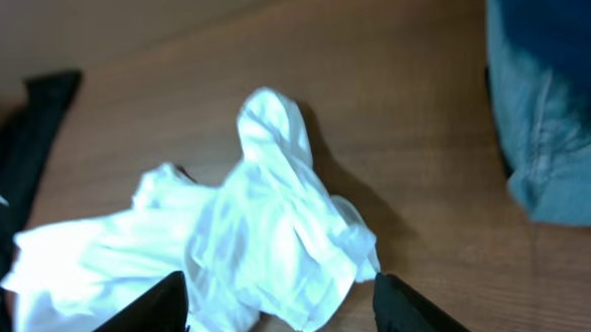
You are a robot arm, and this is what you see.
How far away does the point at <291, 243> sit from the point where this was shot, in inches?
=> 10.3 inches
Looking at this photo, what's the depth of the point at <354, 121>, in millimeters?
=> 337 millimeters
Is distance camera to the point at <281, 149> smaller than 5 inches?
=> no
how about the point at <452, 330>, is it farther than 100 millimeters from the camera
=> no
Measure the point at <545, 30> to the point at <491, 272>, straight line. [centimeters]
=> 16.7 centimeters
